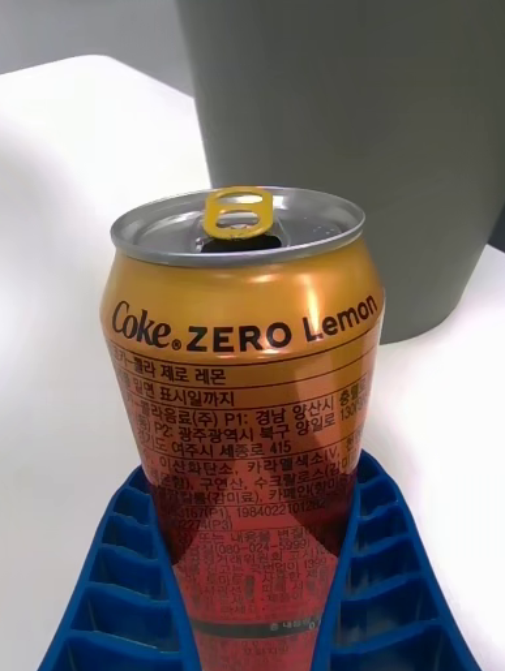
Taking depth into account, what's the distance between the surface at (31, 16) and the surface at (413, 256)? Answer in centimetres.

Roughly 123.6 centimeters.

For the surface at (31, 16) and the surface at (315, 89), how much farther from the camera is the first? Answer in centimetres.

The surface at (31, 16) sits 91.8 centimeters further back.

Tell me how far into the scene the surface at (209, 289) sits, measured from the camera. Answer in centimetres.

Roughly 8.7 centimeters.

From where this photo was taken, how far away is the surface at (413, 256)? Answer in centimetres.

Around 25.6 centimeters.

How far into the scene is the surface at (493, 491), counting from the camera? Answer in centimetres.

It's roughly 23.1 centimeters from the lens.

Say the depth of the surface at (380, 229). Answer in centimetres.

It's about 24.0 centimeters away.

